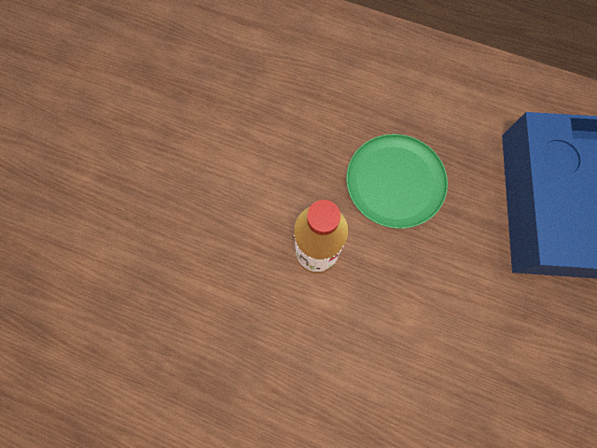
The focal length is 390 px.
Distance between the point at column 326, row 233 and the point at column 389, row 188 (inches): 8 inches
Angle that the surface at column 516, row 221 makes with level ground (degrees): 90 deg
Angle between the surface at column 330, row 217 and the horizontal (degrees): 0 deg
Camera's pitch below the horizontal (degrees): 75 deg
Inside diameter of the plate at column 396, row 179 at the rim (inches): 5 inches
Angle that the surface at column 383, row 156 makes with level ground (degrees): 0 deg
